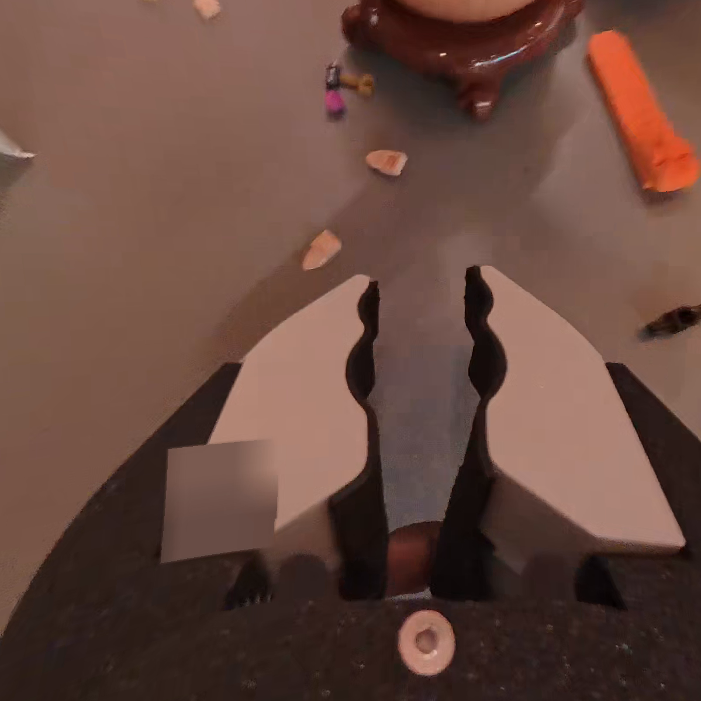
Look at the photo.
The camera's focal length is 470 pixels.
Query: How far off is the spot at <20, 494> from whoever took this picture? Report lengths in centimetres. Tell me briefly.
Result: Depth: 17.8 cm.
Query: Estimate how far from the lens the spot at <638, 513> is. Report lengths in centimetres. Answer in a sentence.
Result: That's 6.2 cm.
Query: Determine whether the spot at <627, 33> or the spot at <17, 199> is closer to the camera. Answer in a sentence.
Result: The closer one is the spot at <627, 33>.
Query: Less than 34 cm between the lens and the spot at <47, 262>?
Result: Yes.
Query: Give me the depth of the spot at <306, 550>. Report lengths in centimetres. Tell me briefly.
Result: 7.0 cm from the camera.
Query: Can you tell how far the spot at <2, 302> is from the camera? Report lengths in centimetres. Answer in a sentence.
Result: The depth is 19.5 cm.
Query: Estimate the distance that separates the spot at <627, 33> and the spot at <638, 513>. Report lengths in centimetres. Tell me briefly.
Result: About 20.1 cm apart.
